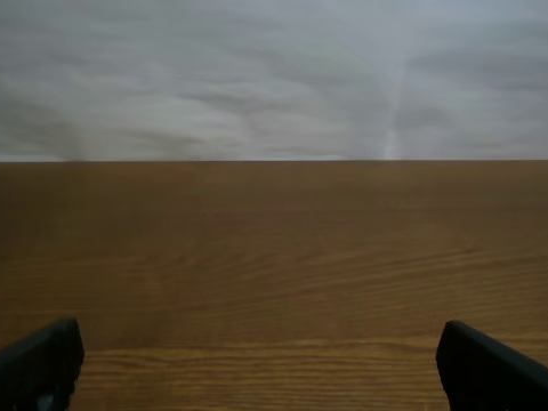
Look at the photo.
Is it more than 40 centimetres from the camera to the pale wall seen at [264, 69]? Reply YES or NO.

YES.

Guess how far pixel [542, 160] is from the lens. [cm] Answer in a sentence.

The distance from the camera to pixel [542, 160] is 68.3 centimetres.

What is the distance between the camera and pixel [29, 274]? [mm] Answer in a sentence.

Pixel [29, 274] appears at a camera distance of 369 millimetres.

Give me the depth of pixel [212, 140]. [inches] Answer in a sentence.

From where the picture was taken, pixel [212, 140] is about 24.6 inches away.

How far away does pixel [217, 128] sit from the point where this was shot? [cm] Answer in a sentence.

In camera coordinates, pixel [217, 128] has a depth of 61.5 centimetres.

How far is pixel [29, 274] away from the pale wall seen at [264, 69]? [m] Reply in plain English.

Straight-line distance, pixel [29, 274] to the pale wall seen at [264, 69]: 0.423 metres.

